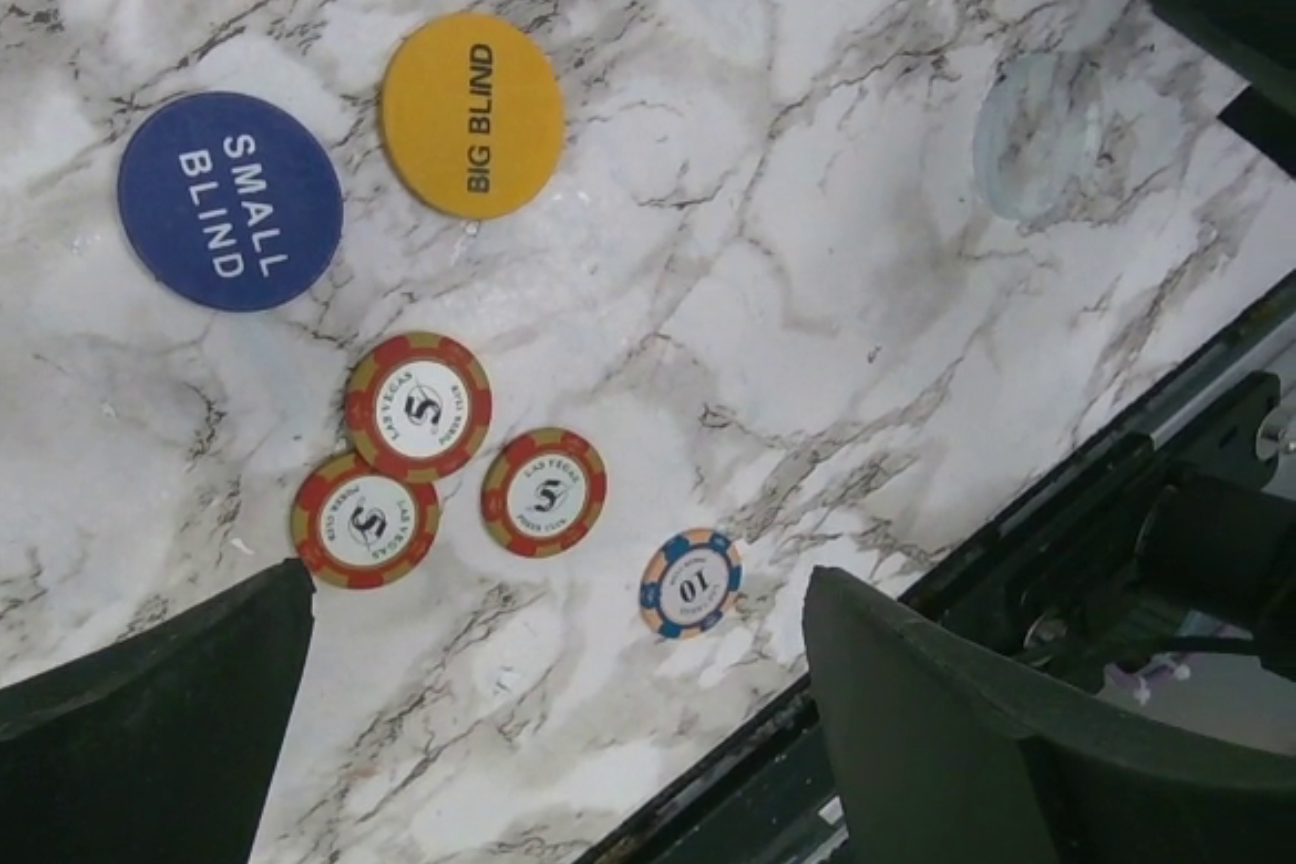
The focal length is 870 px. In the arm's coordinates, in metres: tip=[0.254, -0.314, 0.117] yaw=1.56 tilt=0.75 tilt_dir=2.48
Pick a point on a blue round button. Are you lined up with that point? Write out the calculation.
Blue round button: pixel (229, 191)
Where the gripper would land if lowered vertically: (391, 457)
Gap right in the picture ~ -0.033 m
Gap up in the picture ~ 0.067 m
Picture right, in the arm's axes = (cos(yaw), sin(yaw)) = (cos(1.56), sin(1.56)) = (0.011, 1.000)
Picture up, in the arm's axes = (-sin(yaw), cos(yaw)) = (-1.000, 0.011)
Move = gap right * picture right + gap up * picture up = -0.033 * (0.011, 1.000) + 0.067 * (-1.000, 0.011) = (-0.067, -0.032) m
New position = tip + move = (0.254, -0.314) + (-0.067, -0.032) = (0.187, -0.346) m
Length of the move = sqrt((-0.067)**2 + (-0.032)**2) = 0.074 m
Lined up (within 0.02 m)? 0.074 >= 0.02, so no
